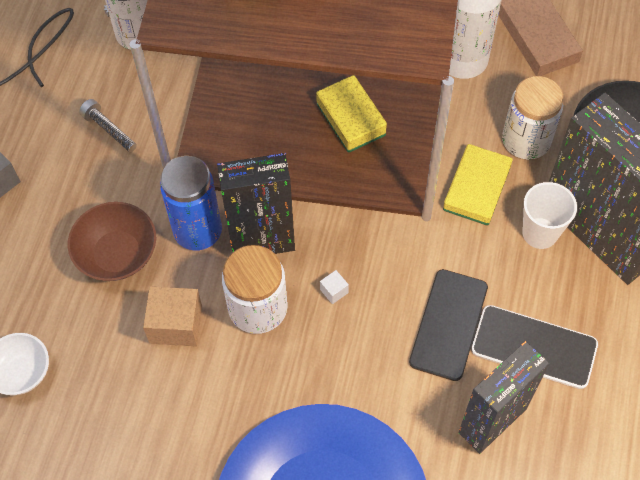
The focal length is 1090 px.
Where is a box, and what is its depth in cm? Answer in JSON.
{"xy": [258, 202], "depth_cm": 134.5}
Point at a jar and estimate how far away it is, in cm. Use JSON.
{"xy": [533, 117], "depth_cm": 144.9}
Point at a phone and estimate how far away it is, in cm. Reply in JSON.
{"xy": [448, 325], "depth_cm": 142.0}
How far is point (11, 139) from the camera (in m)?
1.567
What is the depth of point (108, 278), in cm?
144.2
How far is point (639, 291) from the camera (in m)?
1.448
